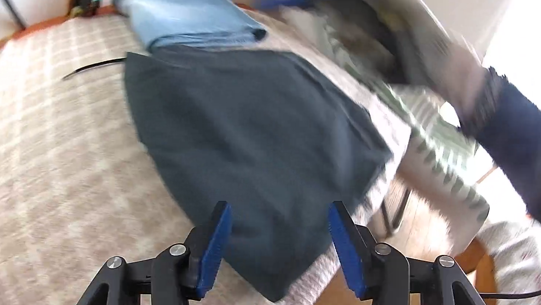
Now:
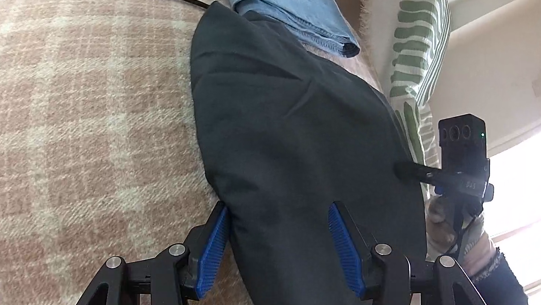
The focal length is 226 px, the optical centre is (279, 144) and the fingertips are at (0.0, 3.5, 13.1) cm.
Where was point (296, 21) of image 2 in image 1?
[198, 37]
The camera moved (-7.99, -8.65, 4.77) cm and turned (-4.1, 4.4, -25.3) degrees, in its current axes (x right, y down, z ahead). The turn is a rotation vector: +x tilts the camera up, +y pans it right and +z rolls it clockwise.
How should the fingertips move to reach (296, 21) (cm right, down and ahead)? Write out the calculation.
Match in image 1: (198, 37)
Lens distortion: too large to triangulate
Estimated depth ≈ 22.3 cm
Right of the camera ≈ 1.9 cm
Down from the camera ≈ -13.6 cm
Offset = (right, down, depth) − fingertips = (1.9, -13.6, 22.3) − (0.0, 3.5, 13.1) = (1.9, -17.1, 9.2) cm
If I closed now, would that point be between the fingertips? no
